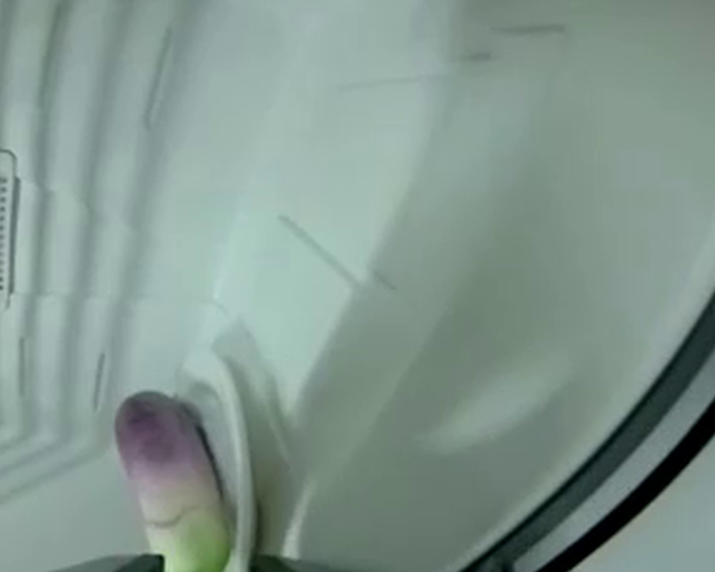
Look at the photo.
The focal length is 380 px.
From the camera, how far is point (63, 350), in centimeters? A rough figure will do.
Approximately 21 centimeters
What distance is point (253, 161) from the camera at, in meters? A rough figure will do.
Approximately 0.22 meters
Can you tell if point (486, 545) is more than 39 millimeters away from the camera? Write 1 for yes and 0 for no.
1
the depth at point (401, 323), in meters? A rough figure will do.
Approximately 0.11 meters
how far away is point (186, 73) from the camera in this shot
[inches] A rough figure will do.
Approximately 7 inches
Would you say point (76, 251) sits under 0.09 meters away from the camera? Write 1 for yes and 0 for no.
0
